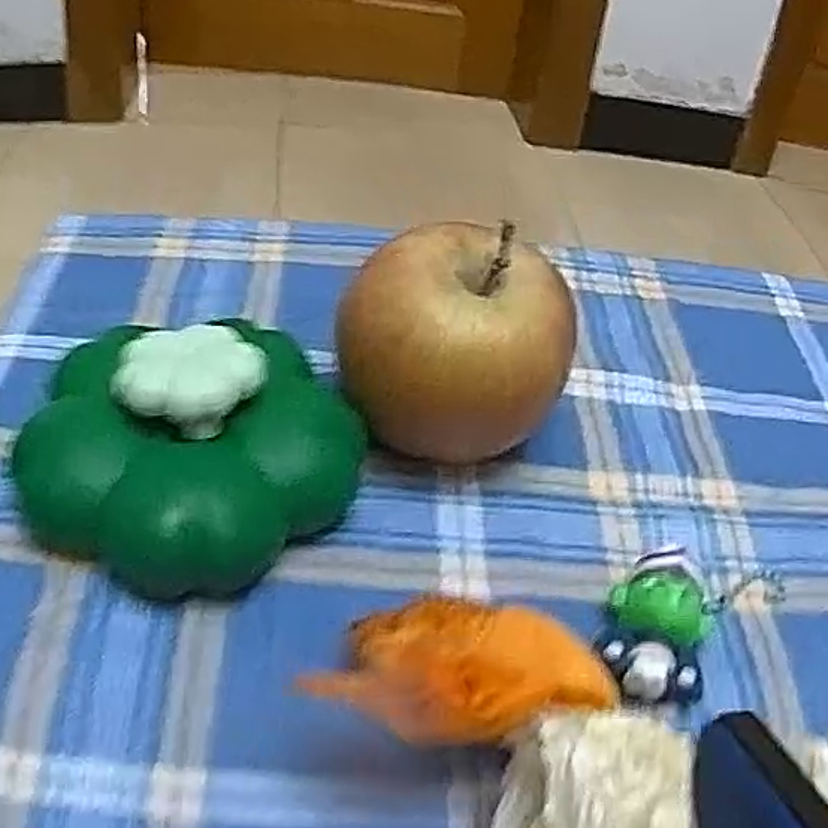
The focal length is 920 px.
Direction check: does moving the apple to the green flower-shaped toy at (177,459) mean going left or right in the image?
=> Left
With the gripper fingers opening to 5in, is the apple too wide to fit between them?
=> No
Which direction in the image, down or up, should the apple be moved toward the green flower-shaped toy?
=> Down
